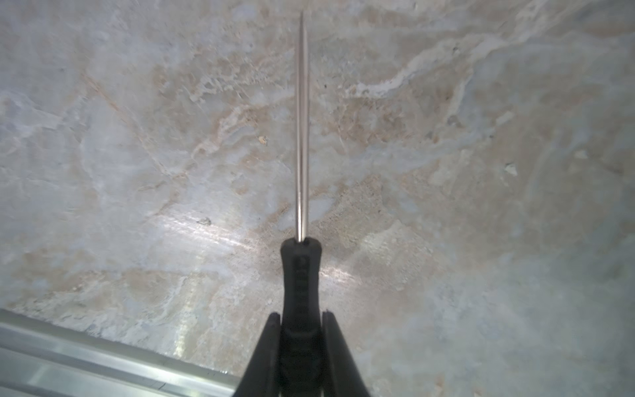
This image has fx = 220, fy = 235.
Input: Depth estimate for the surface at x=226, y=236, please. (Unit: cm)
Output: 13.9 centimeters, roughly.
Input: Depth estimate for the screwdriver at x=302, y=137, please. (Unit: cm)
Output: 13.0 centimeters, roughly.
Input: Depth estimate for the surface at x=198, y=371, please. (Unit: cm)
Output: 15.3 centimeters, roughly.
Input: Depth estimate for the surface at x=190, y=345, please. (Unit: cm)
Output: 15.0 centimeters, roughly.
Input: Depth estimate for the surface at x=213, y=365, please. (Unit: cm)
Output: 15.3 centimeters, roughly.
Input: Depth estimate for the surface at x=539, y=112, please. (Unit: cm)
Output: 13.0 centimeters, roughly.
